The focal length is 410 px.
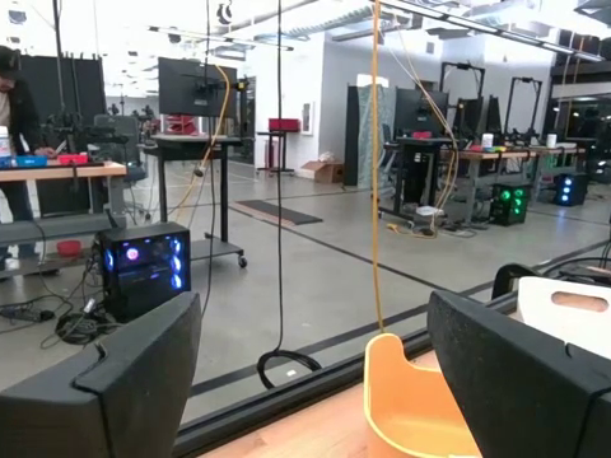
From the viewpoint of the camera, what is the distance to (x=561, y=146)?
4.696m

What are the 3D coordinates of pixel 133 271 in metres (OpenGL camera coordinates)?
(-0.811, -0.200, -1.874)

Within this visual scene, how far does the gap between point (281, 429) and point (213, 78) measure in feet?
7.259

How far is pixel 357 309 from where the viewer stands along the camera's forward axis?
2.268m

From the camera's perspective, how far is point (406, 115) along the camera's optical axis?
415.8cm

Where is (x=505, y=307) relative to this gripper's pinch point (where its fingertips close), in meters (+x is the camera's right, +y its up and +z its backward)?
(0.266, -0.085, -0.462)

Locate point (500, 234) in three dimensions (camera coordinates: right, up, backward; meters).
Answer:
(1.689, -0.051, -3.707)

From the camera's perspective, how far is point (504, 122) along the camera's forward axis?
198.50 inches

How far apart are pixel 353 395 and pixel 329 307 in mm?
1908

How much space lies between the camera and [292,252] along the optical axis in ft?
10.110

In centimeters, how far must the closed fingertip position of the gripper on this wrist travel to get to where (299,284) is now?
245.6

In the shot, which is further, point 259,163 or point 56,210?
point 259,163

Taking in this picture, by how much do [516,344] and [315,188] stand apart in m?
5.147

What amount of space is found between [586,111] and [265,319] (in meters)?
4.768

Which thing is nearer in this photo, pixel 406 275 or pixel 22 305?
pixel 22 305

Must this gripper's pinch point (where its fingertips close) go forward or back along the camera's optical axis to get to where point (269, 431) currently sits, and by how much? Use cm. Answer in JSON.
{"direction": "forward", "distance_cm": 22.9}

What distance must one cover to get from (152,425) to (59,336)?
6.727 ft

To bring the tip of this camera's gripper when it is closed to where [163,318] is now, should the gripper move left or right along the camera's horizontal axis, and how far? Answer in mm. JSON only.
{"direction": "left", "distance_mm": 32}

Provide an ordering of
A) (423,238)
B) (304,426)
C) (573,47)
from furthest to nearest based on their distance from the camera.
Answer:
(573,47) → (423,238) → (304,426)

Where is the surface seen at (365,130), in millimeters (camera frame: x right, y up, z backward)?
(750, 1246, -5291)

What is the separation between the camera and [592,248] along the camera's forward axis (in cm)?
343.6

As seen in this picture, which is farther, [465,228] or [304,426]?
[465,228]

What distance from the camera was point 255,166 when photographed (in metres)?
5.373

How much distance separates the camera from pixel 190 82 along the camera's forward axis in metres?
2.192

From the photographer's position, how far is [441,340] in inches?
4.03

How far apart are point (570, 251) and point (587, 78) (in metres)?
2.700

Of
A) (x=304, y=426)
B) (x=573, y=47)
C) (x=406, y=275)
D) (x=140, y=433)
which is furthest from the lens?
(x=573, y=47)
